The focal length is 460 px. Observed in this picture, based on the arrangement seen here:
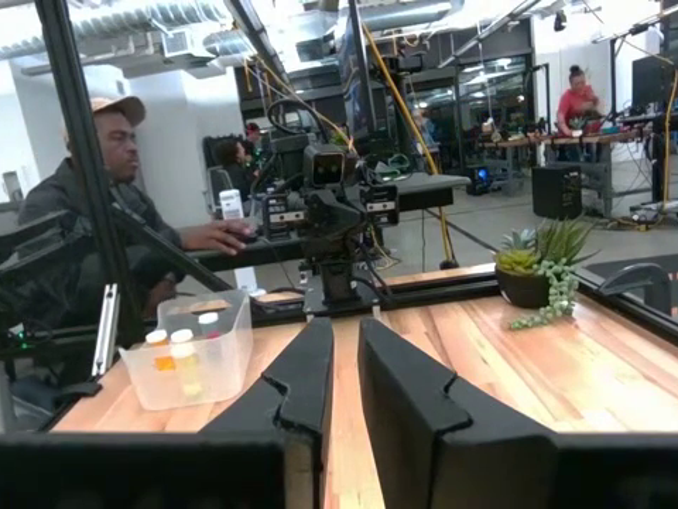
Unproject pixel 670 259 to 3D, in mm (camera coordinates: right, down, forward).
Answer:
(2177, 33, 3128)

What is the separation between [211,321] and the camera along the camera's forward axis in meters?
0.630

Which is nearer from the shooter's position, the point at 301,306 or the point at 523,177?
the point at 301,306

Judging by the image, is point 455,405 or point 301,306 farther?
point 301,306

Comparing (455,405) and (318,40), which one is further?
(318,40)

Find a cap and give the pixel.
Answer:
(123,106)

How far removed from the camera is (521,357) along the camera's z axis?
1.809 ft

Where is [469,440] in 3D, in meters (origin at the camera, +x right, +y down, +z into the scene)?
(0.016, 0.022, 0.056)

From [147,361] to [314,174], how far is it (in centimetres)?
30.8

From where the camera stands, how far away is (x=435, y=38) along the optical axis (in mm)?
5151

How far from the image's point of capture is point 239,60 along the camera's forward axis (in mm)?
4913

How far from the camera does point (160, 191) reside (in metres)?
5.089

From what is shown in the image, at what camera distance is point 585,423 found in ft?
1.390

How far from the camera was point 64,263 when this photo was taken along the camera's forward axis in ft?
2.690

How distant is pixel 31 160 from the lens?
4410mm

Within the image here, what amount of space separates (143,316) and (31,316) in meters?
0.209

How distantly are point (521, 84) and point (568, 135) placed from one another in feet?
2.618

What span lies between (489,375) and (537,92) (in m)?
5.405
